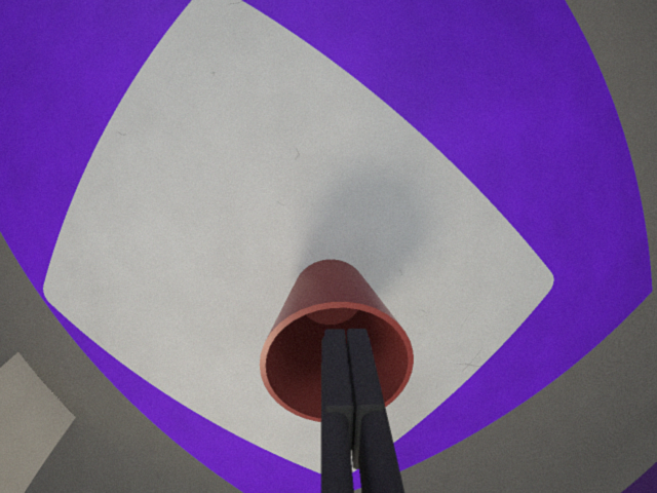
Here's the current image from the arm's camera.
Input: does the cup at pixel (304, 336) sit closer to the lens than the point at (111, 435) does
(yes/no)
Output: Yes.
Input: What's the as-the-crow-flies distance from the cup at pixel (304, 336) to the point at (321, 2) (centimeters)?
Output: Approximately 23.3 centimeters.
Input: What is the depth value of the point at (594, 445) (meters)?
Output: Approximately 1.530 meters.
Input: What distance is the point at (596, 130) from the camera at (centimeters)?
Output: Approximately 21.7 centimeters.
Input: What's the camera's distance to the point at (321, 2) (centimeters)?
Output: Approximately 18.8 centimeters.
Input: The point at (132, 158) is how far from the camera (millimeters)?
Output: Approximately 213 millimeters.
